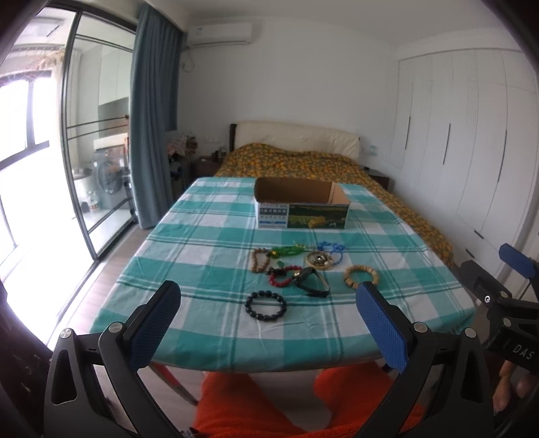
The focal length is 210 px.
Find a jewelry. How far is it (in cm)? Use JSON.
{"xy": [268, 294], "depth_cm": 38.2}
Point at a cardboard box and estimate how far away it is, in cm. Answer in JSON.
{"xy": [328, 207], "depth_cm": 58.3}
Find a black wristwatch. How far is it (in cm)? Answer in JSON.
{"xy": [300, 277], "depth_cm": 40.4}
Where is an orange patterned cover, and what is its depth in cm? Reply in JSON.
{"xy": [255, 160], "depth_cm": 227.8}
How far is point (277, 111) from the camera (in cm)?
246.0
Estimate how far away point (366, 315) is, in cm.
9.3
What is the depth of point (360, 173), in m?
2.339
